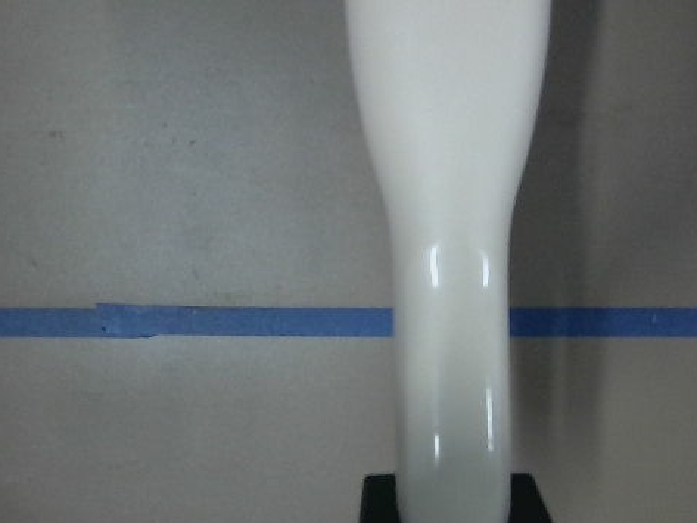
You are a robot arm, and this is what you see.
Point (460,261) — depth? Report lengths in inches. I'd estimate 5.3 inches.
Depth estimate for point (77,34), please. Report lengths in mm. Roughly 195 millimetres from the viewpoint.
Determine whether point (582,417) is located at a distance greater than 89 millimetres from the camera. yes
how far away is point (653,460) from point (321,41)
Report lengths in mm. I get 171 millimetres.
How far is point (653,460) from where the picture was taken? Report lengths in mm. Roughly 223 millimetres from the viewpoint.
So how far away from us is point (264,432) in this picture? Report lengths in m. The depth is 0.229 metres.
